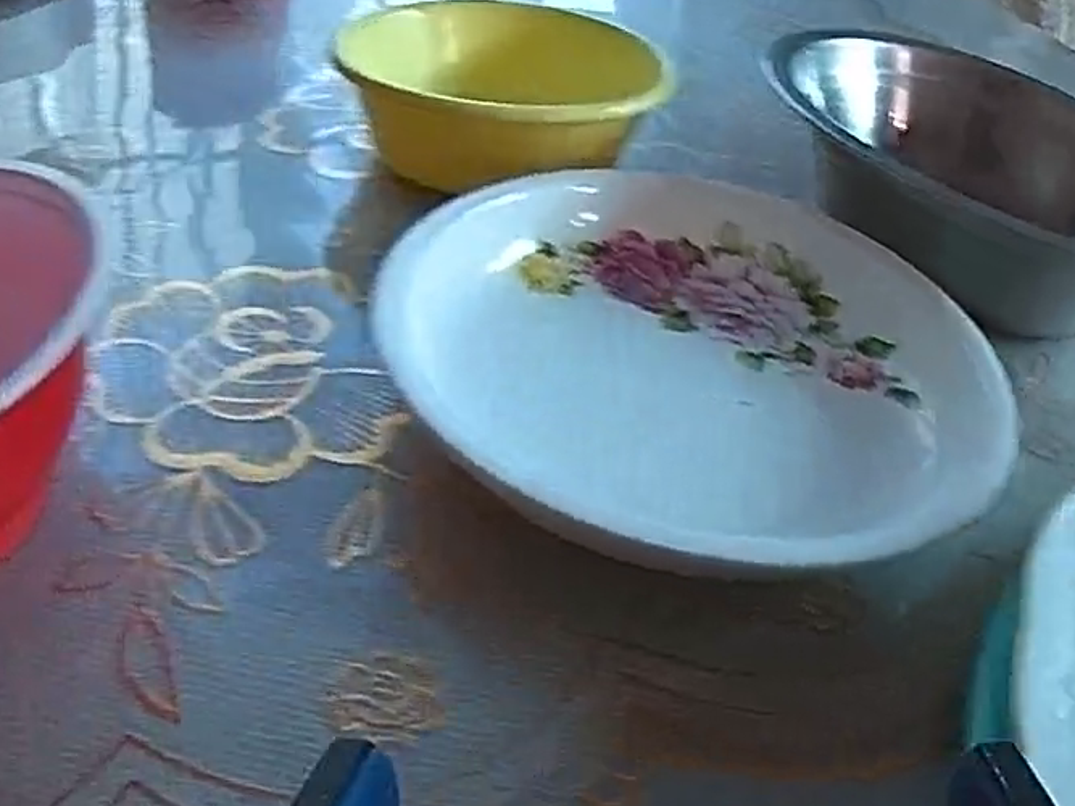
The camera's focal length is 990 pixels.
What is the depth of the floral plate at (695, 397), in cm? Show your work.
True span ≈ 15.2 cm
Opposite edges: (367, 314), (1020, 435)
Span in the image = √((1020 − 367)² + (435 − 314)²) = 664 px
Depth = focal length × true span ÷ span in the image = 990 × 15.2 ÷ 664 = 22.7 cm
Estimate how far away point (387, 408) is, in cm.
22.9
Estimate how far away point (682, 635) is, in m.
0.198
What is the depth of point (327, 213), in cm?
28.7
